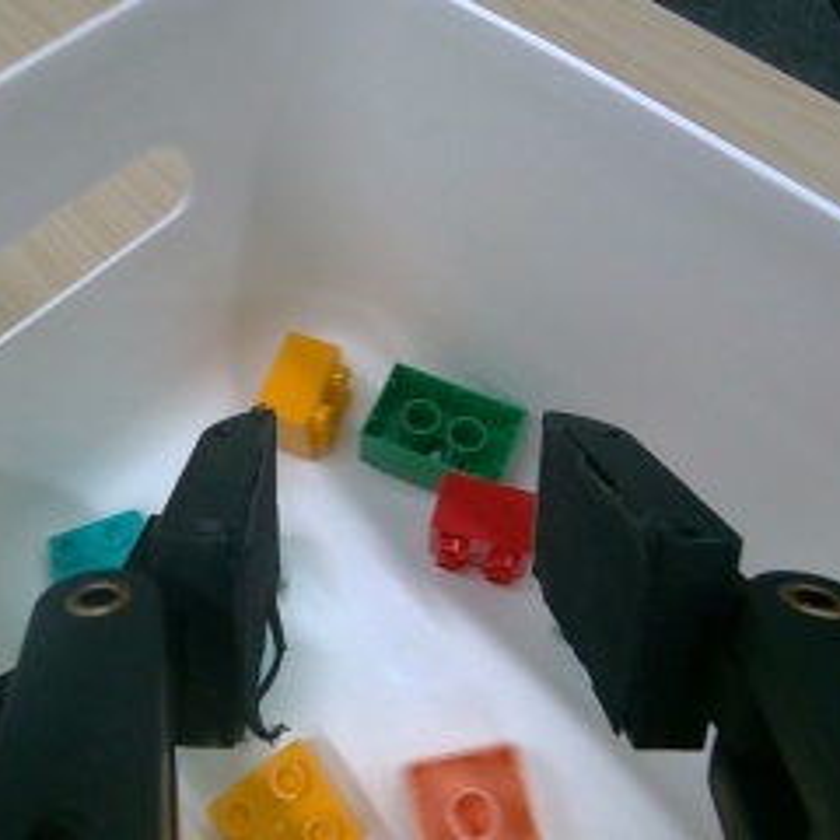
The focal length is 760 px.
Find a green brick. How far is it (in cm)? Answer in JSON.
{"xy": [446, 425], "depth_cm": 25.4}
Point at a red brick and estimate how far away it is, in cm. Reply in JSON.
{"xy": [484, 519], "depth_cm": 22.7}
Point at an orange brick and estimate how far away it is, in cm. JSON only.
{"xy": [470, 796], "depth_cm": 21.6}
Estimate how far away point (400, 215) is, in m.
0.225
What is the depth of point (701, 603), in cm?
7.1
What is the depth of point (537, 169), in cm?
17.8
